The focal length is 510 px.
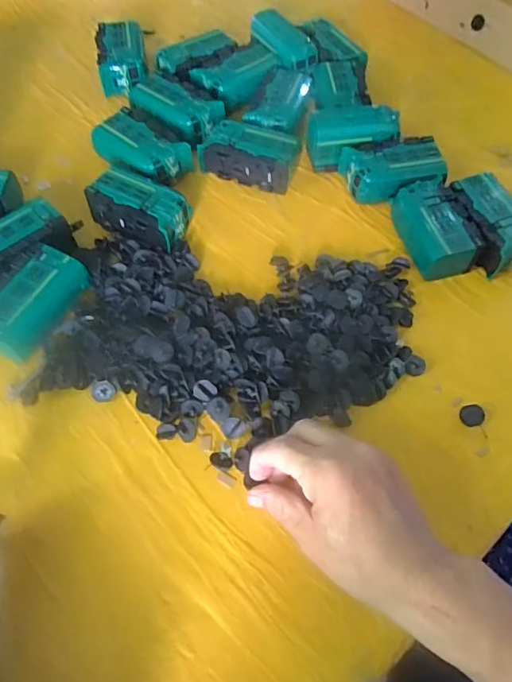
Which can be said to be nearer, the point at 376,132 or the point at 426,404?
the point at 426,404

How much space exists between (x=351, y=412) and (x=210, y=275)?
180mm

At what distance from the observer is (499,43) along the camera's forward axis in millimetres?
643

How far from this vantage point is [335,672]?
1.057ft

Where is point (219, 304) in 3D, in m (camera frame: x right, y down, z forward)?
(-0.031, -0.032, 0.441)

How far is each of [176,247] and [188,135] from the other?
0.144 meters

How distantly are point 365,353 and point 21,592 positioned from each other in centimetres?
29.9

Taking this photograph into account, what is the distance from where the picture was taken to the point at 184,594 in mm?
340

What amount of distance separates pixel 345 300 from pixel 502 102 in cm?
36.9

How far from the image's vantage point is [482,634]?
27.0cm

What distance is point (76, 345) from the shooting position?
0.422m

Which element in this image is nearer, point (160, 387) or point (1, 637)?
point (1, 637)

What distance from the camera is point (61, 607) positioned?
1.087ft

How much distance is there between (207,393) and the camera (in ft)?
1.288

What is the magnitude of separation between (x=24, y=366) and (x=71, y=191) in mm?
202

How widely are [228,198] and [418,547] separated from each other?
37.3 centimetres

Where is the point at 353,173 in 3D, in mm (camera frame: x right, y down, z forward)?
(97, -166, 504)

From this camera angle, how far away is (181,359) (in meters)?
0.409

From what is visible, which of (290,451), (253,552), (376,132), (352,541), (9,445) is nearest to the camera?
(352,541)

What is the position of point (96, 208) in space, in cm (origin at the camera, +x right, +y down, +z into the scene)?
(-15.0, -12.4, 47.8)

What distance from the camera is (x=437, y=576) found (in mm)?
284

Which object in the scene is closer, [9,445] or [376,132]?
[9,445]

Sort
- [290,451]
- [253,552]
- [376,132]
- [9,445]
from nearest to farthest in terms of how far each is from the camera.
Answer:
[290,451] → [253,552] → [9,445] → [376,132]
